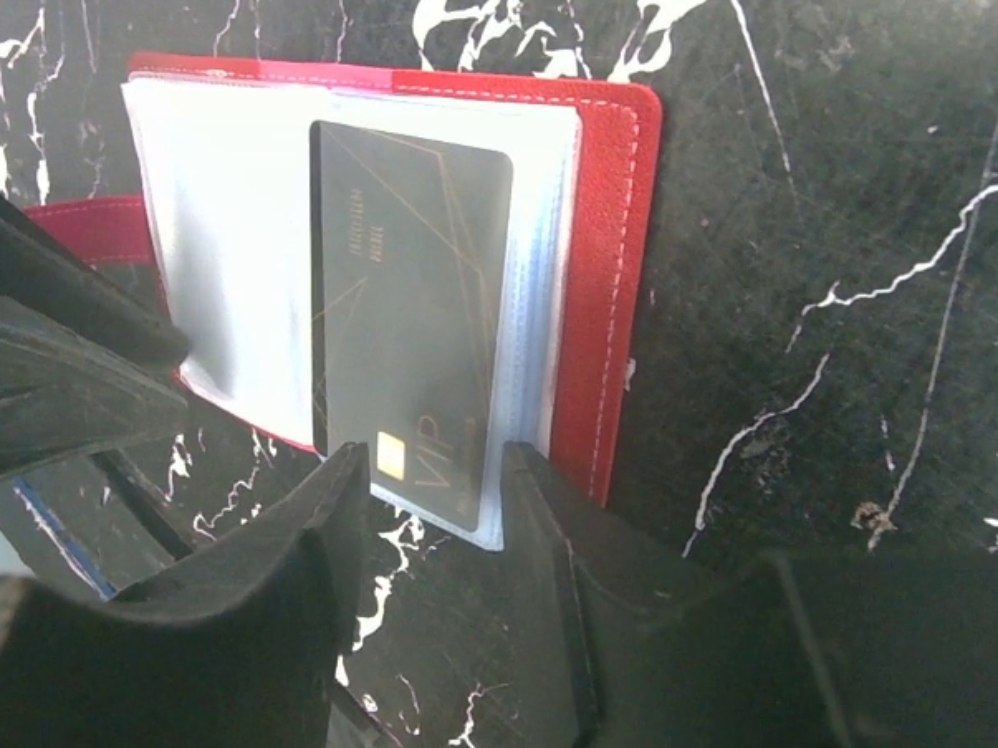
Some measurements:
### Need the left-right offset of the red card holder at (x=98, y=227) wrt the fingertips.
left: 10.6 centimeters

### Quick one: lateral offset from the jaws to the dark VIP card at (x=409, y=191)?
left: 0.5 centimeters

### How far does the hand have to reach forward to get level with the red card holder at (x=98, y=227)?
~9.9 centimeters

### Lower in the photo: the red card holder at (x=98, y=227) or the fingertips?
the fingertips

